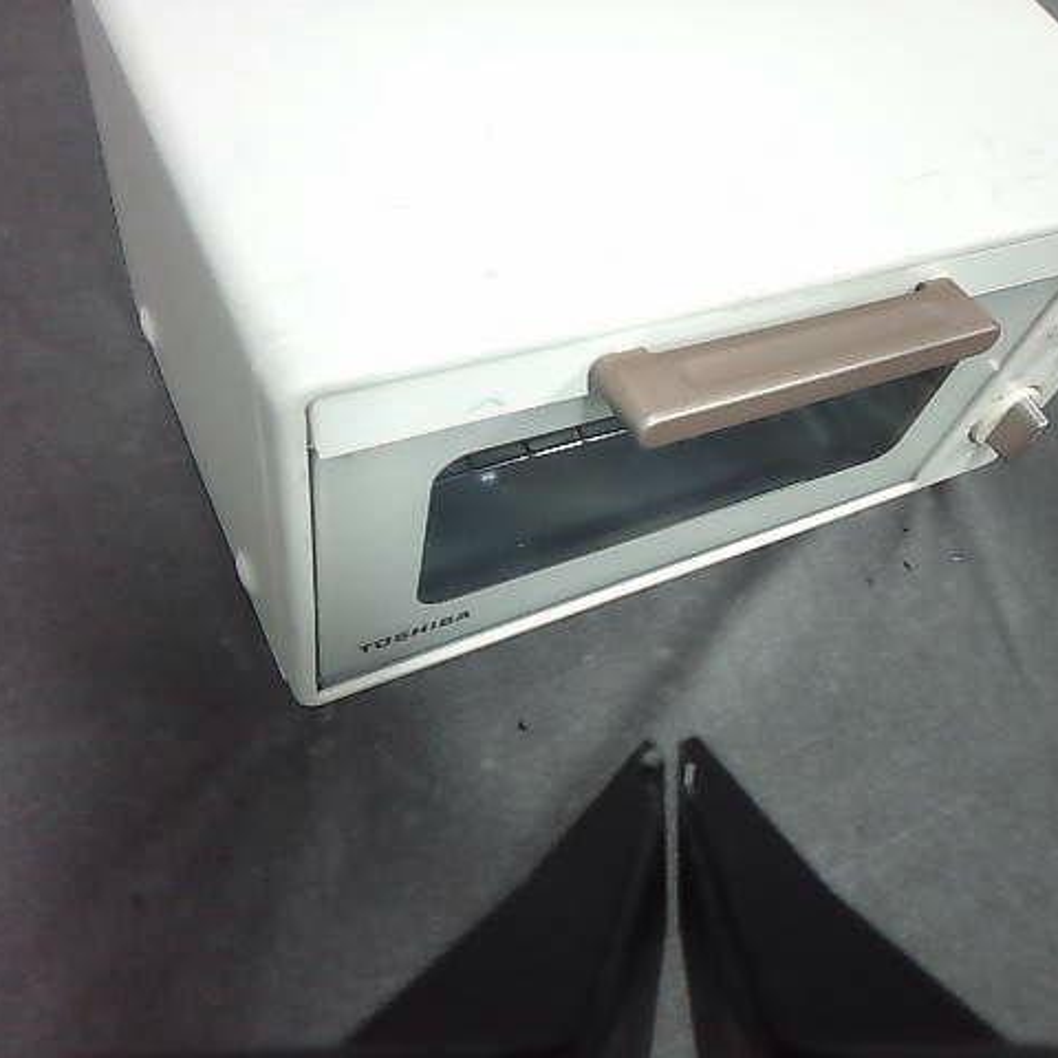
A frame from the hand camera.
What would you say the width of the handle is? Reply in plain English.

2.5 cm or so.

